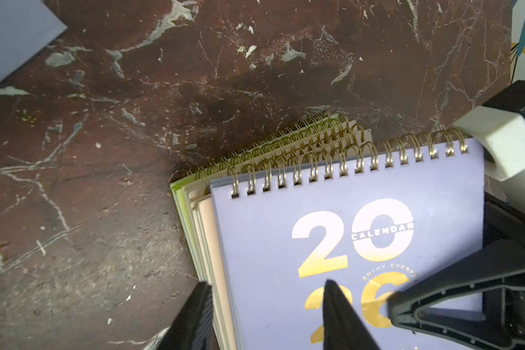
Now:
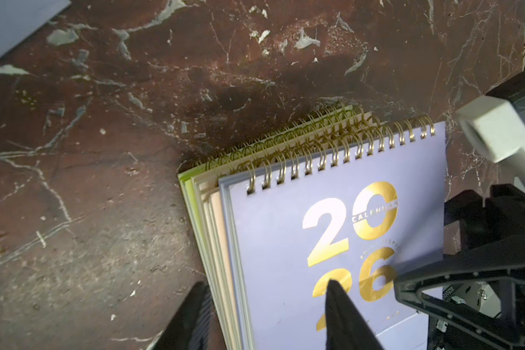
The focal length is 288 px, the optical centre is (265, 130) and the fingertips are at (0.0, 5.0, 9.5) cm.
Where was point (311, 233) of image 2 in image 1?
[302, 244]
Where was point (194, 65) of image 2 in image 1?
[184, 80]
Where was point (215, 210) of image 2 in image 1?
[204, 217]
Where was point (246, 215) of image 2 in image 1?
[233, 221]
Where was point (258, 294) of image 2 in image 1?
[246, 297]
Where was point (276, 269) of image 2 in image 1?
[264, 275]
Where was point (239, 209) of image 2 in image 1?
[223, 213]
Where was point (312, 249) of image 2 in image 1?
[303, 260]
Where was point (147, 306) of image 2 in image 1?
[142, 310]
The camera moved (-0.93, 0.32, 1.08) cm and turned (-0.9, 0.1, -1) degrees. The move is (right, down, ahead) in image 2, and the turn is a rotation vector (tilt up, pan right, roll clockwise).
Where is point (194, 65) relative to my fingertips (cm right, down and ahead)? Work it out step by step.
Match in image 1: (184, 80)
Lens distortion: small
Corrected for the turn = (184, 80) rotated by (0.9, -0.1, 1) degrees = (184, 74)
Parallax in x = 184 − 194 = -10 px
Pixels from centre = 184 − 265 = -81 px
Depth = (focal length × move right − pixels from centre × move ahead) ÷ parallax = (288 × (-0.93) − (-81) × 1.08) ÷ (-10) = (-267.84 − (-87.48)) ÷ (-10) = -180.36 ÷ (-10) = 18.0 cm
Right of the camera ≈ -4.4 cm
Down from the camera ≈ -3.8 cm
Offset = (right, down, depth) − fingertips = (-4.4, -3.8, 18.0) − (0.0, 5.0, 9.5) = (-4.4, -8.8, 8.5) cm
Would the fingertips close on that exact spot? no
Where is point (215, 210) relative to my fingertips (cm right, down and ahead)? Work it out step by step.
Match in image 1: (204, 217)
Lens distortion: small
Corrected for the turn = (204, 217) rotated by (0.9, -0.1, 1) degrees = (202, 211)
Parallax in x = 202 − 215 = -13 px
Pixels from centre = 202 − 265 = -63 px
Depth = (focal length × move right − pixels from centre × move ahead) ÷ parallax = (288 × (-0.93) − (-63) × 1.08) ÷ (-13) = (-267.84 − (-68.04)) ÷ (-13) = -199.8 ÷ (-13) = 15.4 cm
Right of the camera ≈ -2.7 cm
Down from the camera ≈ 4.0 cm
Offset = (right, down, depth) − fingertips = (-2.7, 4.0, 15.4) − (0.0, 5.0, 9.5) = (-2.7, -1.0, 5.9) cm
Would the fingertips close on that exact spot? no
